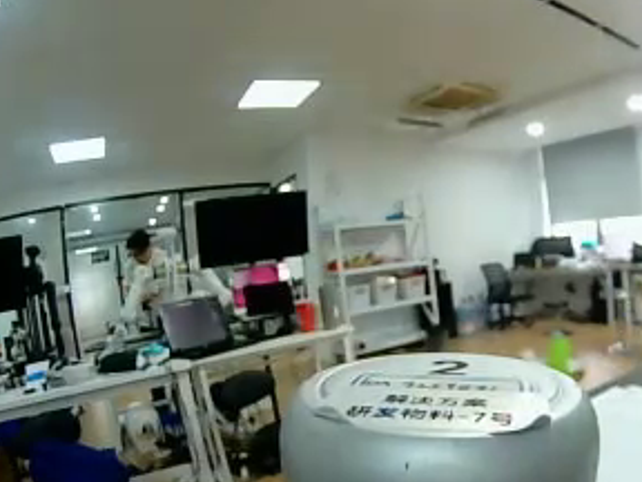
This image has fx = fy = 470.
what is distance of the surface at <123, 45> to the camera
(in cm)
281.1
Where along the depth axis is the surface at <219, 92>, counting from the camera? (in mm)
3916
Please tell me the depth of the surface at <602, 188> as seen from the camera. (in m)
5.015
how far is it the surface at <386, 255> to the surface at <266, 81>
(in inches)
99.1
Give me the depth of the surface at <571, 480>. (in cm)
5.4
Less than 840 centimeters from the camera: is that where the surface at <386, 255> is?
yes
